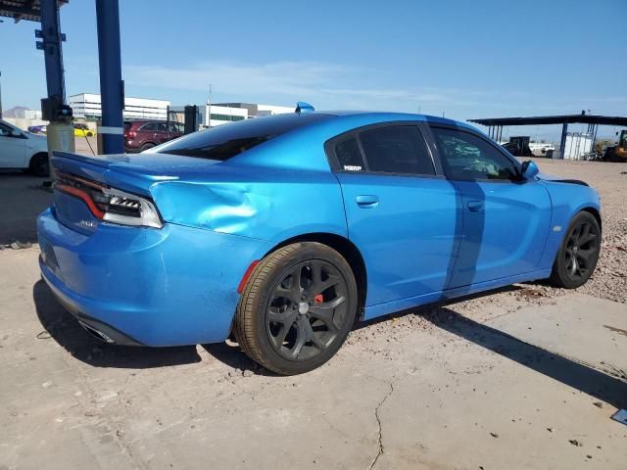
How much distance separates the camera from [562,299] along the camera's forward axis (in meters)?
4.59

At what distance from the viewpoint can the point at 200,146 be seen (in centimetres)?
336

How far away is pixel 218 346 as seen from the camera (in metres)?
3.33

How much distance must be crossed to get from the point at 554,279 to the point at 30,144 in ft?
39.8

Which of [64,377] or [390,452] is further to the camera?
[64,377]

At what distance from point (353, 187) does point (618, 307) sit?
2.98m

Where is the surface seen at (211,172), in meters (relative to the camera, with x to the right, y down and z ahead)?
(-0.53, -0.32, 2.62)

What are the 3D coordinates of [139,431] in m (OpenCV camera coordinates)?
(-0.82, 0.93, 2.37)

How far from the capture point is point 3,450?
217 centimetres

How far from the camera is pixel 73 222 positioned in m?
2.76

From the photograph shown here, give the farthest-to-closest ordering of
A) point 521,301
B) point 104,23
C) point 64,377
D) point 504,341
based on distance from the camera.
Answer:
1. point 104,23
2. point 521,301
3. point 504,341
4. point 64,377

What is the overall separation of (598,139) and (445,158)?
74.2 m

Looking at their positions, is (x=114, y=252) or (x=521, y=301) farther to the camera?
(x=521, y=301)

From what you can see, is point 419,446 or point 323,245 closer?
point 419,446

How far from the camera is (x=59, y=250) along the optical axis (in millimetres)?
2717

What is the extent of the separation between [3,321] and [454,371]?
3.09 meters

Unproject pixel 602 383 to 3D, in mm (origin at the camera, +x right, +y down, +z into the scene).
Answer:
(1754, 902, 3053)

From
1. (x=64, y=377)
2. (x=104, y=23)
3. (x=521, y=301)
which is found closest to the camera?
(x=64, y=377)

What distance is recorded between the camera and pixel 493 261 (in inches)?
155

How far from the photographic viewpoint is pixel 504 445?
7.86 ft

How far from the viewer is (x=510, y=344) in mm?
3551

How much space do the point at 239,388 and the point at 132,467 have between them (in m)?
0.77

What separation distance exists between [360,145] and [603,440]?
6.88 feet
